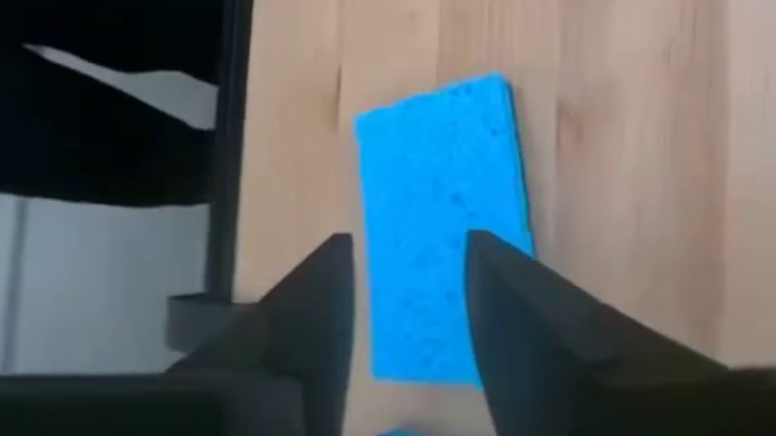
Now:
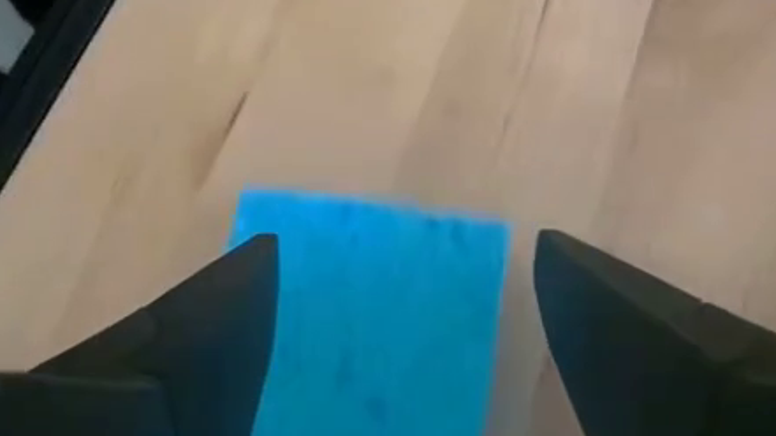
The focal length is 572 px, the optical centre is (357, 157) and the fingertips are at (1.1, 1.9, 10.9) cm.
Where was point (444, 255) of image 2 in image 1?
[467, 109]
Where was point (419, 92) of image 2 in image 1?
[434, 16]
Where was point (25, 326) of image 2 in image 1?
[282, 251]
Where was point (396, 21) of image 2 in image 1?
out of view
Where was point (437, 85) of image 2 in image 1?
[442, 6]
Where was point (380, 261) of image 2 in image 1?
[434, 126]
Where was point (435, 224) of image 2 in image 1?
[456, 91]
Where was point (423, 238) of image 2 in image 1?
[452, 104]
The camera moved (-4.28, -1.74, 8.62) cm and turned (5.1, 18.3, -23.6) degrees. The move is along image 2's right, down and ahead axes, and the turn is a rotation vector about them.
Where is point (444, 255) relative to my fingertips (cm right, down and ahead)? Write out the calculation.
In image 1: (467, 109)
Lens distortion: small
With the camera's turn undone = (467, 109) rotated by (-5.1, -18.3, 23.6) degrees = (287, 170)
Disparity in x = 287 - 444 = -157 px
Pixels from centre = 287 - 357 = -70 px
Depth = (focal length * move right - pixels from centre * move ahead) / disparity = (572 * (-4.28) - (-70) * 8.62) / (-157) = (-2448.16 - (-603.4)) / (-157) = -1844.76 / (-157) = 11.8 cm
Right of the camera = (x - centre x) * depth / focal length = (444 - 357) * 11.8 / 572 = 1.8 cm
Down from the camera = (y - centre y) * depth / focal length = (255 - 157) * 11.8 / 572 = 2.0 cm
From the fingertips = (right, down, depth) - fingertips = (1.8, 2.0, 11.8) - (1.1, 1.9, 10.9) = (0.7, 0.1, 0.9) cm
Would closing now pinch that exact spot? maybe
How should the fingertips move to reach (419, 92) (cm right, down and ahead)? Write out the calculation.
In image 1: (434, 16)
Lens distortion: small
With the camera's turn undone = (434, 16) rotated by (-5.1, -18.3, 23.6) degrees = (294, 73)
Disparity in x = 294 - 419 = -125 px
Pixels from centre = 294 - 357 = -63 px
Depth = (focal length * move right - pixels from centre * move ahead) / disparity = (572 * (-4.28) - (-63) * 8.62) / (-125) = (-2448.16 - (-543.06)) / (-125) = -1905.1 / (-125) = 15.2 cm
Right of the camera = (x - centre x) * depth / focal length = (419 - 357) * 15.2 / 572 = 1.6 cm
Down from the camera = (y - centre y) * depth / focal length = (92 - 157) * 15.2 / 572 = -1.7 cm
From the fingertips = (right, down, depth) - fingertips = (1.6, -1.7, 15.2) - (1.1, 1.9, 10.9) = (0.5, -3.6, 4.3) cm
Would closing now pinch that exact spot? no
